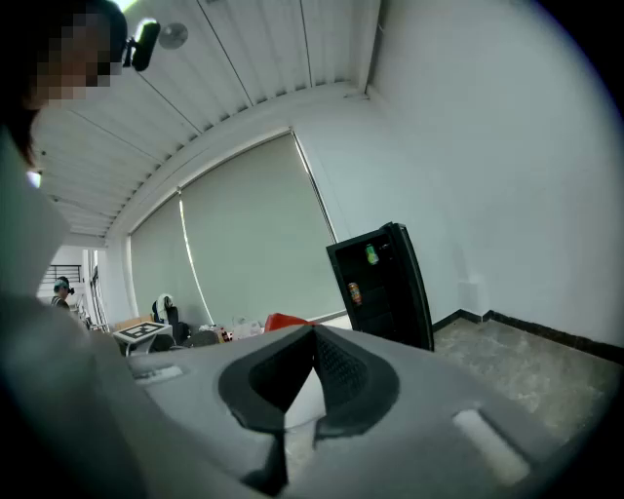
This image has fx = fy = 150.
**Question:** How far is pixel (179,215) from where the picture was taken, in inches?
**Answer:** 61 inches

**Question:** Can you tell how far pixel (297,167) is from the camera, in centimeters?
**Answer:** 141 centimeters

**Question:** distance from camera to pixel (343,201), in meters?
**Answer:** 1.17 meters

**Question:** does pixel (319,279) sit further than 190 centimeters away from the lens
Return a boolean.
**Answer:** false

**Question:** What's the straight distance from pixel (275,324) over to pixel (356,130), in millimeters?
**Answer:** 1714 millimeters

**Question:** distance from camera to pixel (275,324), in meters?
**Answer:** 0.14 meters

